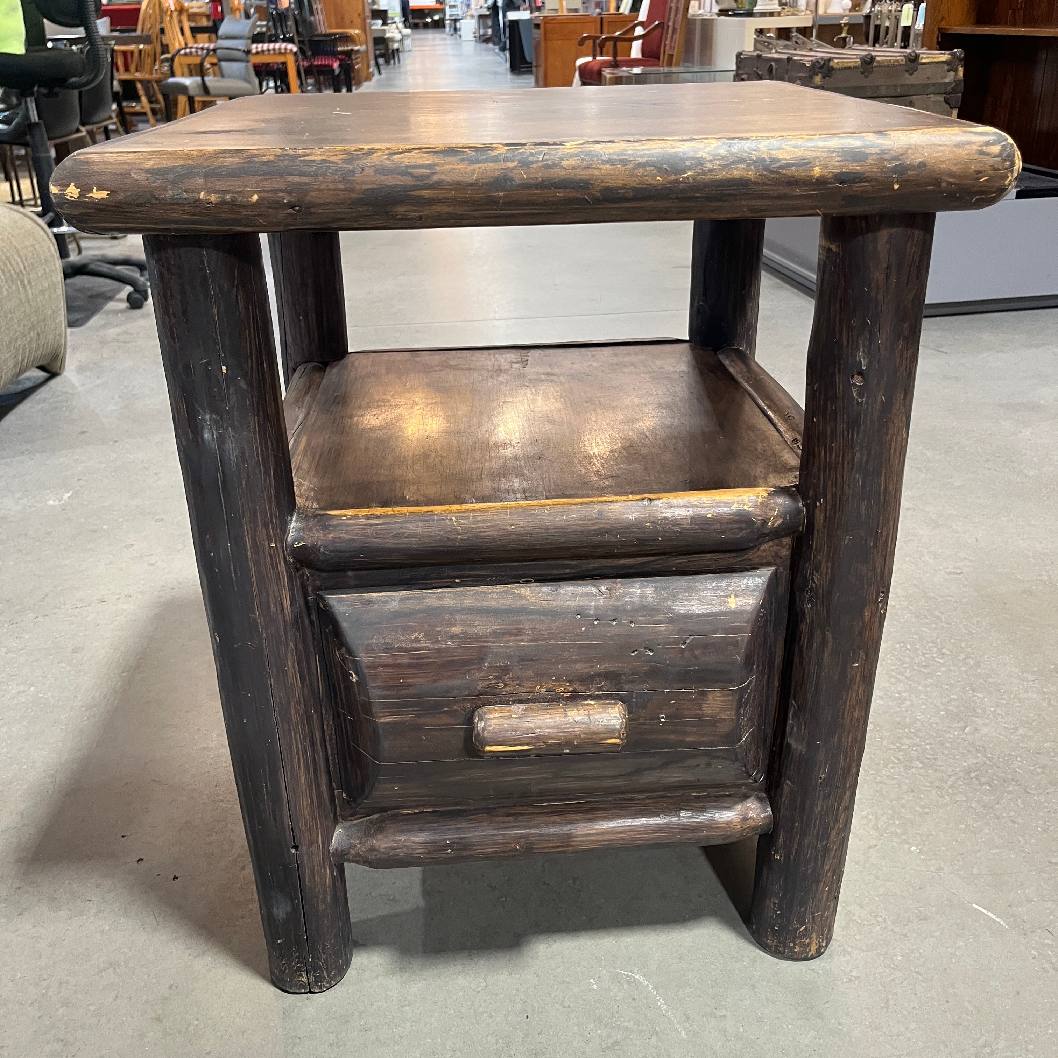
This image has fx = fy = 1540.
Q: Longest side of the table's front left log leg at (255, 589) — how long?
A: Best guess, 53.8 cm.
Q: The display table at (535, 484) — how wide is it in reality?
A: Looks like 56.2 cm.
Q: To pick up the table's front left log leg at (255, 589), how wide is it across?
A: My estimate is 6.5 cm.
